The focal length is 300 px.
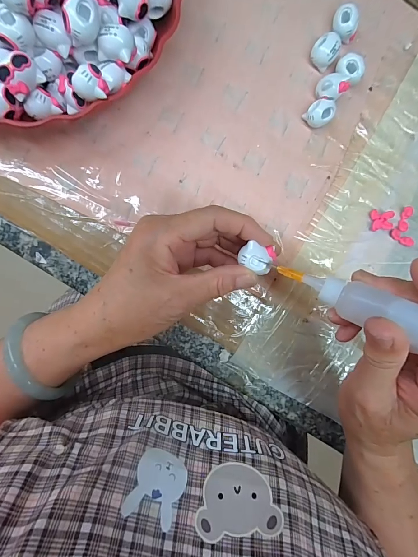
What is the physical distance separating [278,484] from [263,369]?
102mm

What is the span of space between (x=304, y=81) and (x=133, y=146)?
0.550ft

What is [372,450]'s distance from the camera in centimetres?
20.8

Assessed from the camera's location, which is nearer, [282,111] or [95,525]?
[95,525]

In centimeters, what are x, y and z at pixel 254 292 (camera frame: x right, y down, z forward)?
(4.2, 1.3, 28.0)

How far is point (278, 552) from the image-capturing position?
0.557ft

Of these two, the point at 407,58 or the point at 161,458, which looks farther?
the point at 407,58

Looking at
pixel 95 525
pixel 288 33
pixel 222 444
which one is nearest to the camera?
pixel 95 525

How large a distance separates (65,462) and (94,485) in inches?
0.90

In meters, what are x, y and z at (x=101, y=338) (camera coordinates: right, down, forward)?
(-0.070, 0.039, 0.196)

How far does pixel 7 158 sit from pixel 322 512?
1.141 feet

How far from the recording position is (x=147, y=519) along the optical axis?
0.17m

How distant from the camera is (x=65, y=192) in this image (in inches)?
9.98

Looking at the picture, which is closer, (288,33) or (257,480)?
(257,480)

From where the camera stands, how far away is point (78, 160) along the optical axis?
25.5 cm

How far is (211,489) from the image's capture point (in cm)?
18.8

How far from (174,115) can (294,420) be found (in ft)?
1.00

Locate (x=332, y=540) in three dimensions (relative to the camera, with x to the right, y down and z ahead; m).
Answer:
(0.076, 0.161, 0.186)

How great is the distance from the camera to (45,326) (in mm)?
210

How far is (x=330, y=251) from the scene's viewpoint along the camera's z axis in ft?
0.94

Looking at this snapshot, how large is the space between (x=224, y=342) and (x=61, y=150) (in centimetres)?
21.9

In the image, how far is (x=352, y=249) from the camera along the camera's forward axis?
0.29 metres

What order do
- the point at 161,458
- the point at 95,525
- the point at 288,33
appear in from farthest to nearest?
the point at 288,33, the point at 161,458, the point at 95,525
